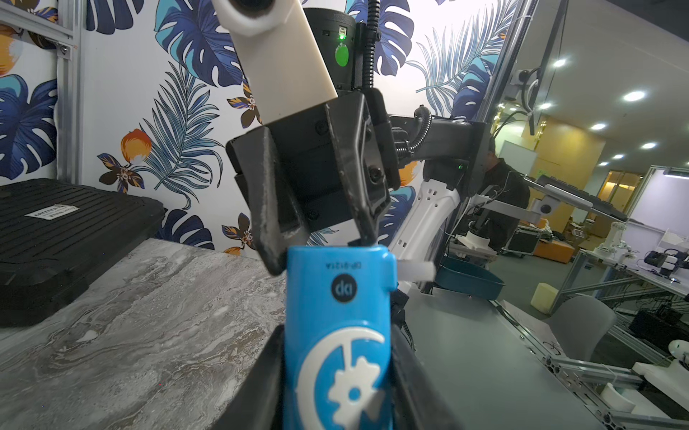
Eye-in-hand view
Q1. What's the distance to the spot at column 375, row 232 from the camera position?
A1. ~10.5 cm

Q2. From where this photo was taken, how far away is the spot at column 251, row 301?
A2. ~50.6 cm

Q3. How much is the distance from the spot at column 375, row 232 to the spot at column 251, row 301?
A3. ~48.4 cm

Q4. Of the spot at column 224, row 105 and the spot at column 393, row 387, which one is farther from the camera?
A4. the spot at column 224, row 105

